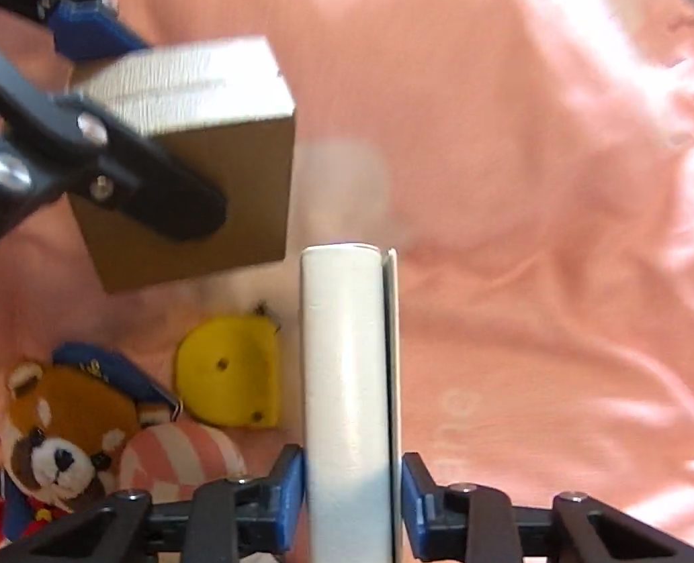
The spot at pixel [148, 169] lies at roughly 10.6 centimetres from the camera.
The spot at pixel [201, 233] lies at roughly 13.5 centimetres from the camera.
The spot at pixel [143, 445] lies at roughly 17.2 centimetres from the camera.
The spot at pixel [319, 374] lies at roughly 13.4 centimetres from the camera.
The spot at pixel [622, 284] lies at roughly 25.6 centimetres from the camera.
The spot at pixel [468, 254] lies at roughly 25.1 centimetres from the camera.
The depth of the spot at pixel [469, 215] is 23.7 centimetres.
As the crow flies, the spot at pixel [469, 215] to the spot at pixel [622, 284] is 10.4 centimetres.
